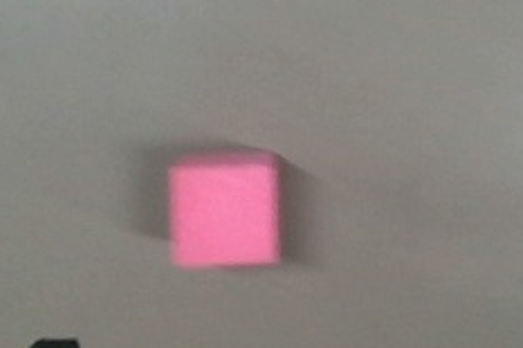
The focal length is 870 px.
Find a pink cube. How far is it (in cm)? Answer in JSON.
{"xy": [223, 191], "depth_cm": 51.9}
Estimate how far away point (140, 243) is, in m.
0.569
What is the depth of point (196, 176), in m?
0.519
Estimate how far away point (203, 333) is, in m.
0.574
